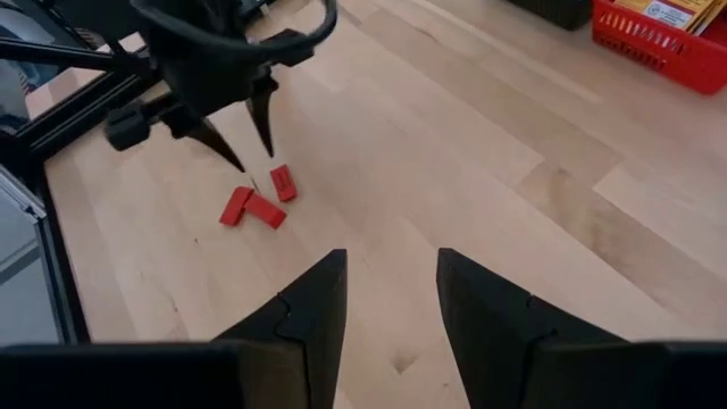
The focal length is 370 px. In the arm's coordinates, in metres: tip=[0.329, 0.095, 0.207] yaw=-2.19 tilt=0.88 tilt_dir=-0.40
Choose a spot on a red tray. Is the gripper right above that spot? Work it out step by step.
Red tray: pixel (687, 57)
Spot straight below the gripper: (447, 350)
Error right in the picture ≈ 0.245 m
Error up in the picture ≈ 0.240 m
Picture right, in the arm's axes = (cos(yaw), sin(yaw)) = (cos(-2.19), sin(-2.19)) = (-0.580, -0.814)
Picture up, in the arm's axes = (-sin(yaw), cos(yaw)) = (0.814, -0.580)
Move = error right × picture right + error up × picture up = 0.245 × (-0.580, -0.814) + 0.240 × (0.814, -0.580) = (0.053, -0.339) m
Target = tip + move = (0.329, 0.095) + (0.053, -0.339) = (0.382, -0.244) m
Length of the move = √(0.053² + (-0.339)²) = 0.343 m
Lined up (within 0.02 m)? 0.343 ≥ 0.02, so no
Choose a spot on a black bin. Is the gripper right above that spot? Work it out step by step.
Black bin: pixel (571, 17)
Spot straight below the gripper: (447, 350)
Error right in the picture ≈ 0.174 m
Error up in the picture ≈ 0.335 m
Picture right, in the arm's axes = (cos(yaw), sin(yaw)) = (cos(-2.19), sin(-2.19)) = (-0.580, -0.814)
Picture up, in the arm's axes = (-sin(yaw), cos(yaw)) = (0.814, -0.580)
Move = error right × picture right + error up × picture up = 0.174 × (-0.580, -0.814) + 0.335 × (0.814, -0.580) = (0.172, -0.336) m
Target = tip + move = (0.329, 0.095) + (0.172, -0.336) = (0.501, -0.241) m
Length of the move = √(0.172² + (-0.336)²) = 0.377 m
Lined up (within 0.02 m)? 0.377 ≥ 0.02, so no
